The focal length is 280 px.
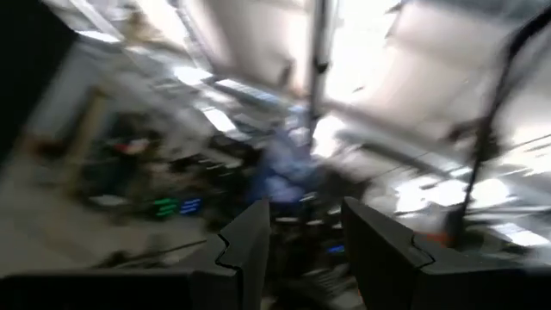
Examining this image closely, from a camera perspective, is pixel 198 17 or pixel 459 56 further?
pixel 198 17

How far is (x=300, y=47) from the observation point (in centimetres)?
318.0

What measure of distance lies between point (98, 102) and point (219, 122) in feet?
6.133

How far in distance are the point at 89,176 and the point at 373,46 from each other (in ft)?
13.965

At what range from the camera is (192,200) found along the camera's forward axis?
4.815m

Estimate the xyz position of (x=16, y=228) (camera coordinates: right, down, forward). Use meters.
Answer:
(-2.437, 0.661, 2.577)

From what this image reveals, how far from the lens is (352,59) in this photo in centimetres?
287.4

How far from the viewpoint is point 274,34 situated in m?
3.136

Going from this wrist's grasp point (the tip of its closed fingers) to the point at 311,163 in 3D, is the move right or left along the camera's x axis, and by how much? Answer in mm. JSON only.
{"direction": "right", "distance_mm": 200}

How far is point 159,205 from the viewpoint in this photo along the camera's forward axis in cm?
458.9

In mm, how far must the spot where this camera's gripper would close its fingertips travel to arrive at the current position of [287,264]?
777

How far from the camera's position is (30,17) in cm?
169.6

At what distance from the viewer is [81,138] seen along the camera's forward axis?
13.567ft

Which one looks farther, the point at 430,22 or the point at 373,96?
the point at 373,96

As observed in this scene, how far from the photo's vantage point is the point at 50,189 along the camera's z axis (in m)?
3.991

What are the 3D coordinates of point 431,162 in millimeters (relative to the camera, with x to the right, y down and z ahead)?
(2341, 68, 4217)

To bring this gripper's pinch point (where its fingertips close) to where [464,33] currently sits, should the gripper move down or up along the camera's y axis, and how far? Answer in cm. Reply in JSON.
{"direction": "up", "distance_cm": 101.1}

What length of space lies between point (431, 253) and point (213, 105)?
502.7cm

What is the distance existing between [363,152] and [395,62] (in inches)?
78.20

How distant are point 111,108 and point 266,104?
2.469 meters

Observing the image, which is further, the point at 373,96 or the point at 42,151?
the point at 42,151

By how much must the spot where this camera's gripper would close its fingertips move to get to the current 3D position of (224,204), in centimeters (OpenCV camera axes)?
(-27.7, 21.3, 128.1)

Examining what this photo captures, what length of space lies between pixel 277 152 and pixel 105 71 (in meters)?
4.163

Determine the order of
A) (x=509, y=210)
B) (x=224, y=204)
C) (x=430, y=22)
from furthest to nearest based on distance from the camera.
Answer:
1. (x=509, y=210)
2. (x=430, y=22)
3. (x=224, y=204)

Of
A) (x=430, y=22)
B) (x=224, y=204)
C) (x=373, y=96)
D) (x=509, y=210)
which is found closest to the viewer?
(x=224, y=204)

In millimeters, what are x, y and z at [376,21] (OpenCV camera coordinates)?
(848, -1166, 2375)

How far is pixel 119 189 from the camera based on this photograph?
4339 millimetres
